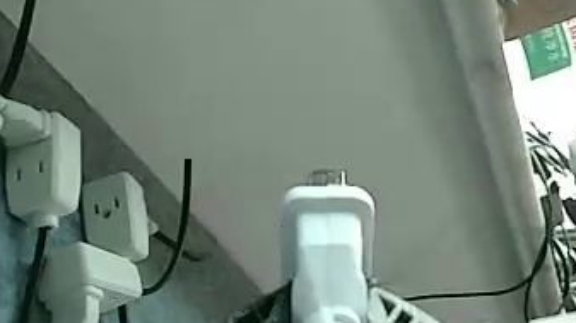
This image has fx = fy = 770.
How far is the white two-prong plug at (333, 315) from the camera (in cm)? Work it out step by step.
Actual span: about 1.2 cm
Edges: (293, 314), (366, 317)
Span in the image = sqrt((366 - 293)^2 + (317 - 314)^2) = 73 px
Distance = focal length * actual span / span in the image = 770 * 1.2 / 73 = 12.7 cm
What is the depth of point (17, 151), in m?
0.36
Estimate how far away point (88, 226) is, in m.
0.41
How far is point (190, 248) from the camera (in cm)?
55.7
